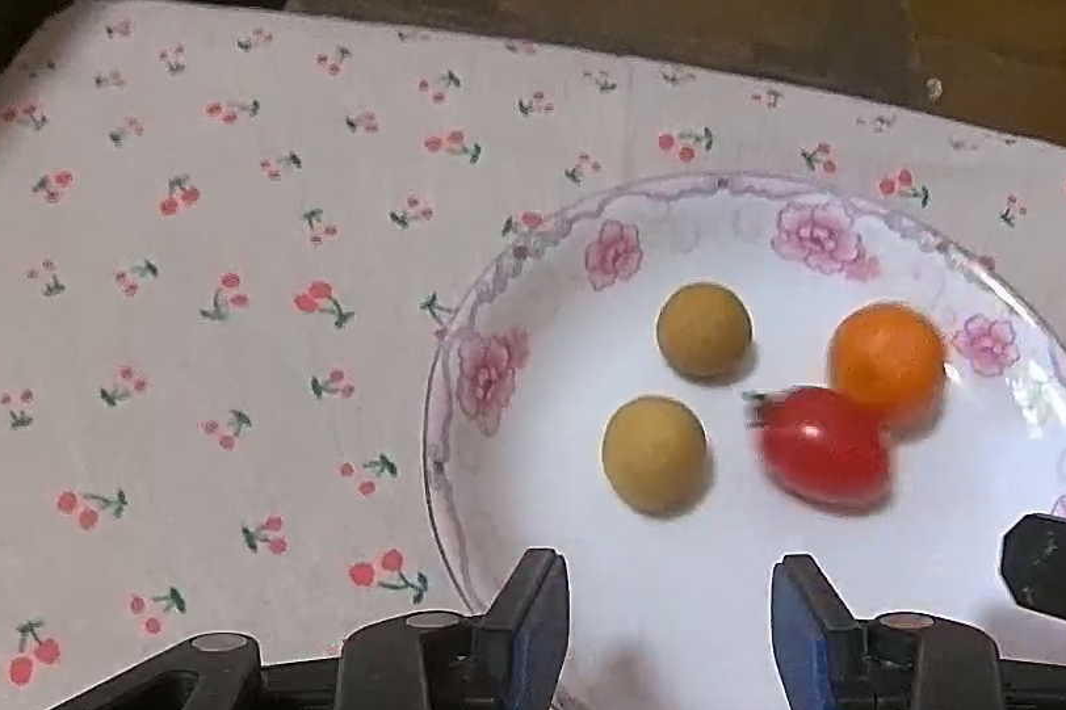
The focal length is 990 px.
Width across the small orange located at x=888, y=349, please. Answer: 34 millimetres
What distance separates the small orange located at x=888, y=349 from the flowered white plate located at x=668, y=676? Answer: 105 millimetres
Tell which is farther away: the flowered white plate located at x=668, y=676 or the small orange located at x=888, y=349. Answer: the small orange
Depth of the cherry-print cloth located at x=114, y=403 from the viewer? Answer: 242 millimetres
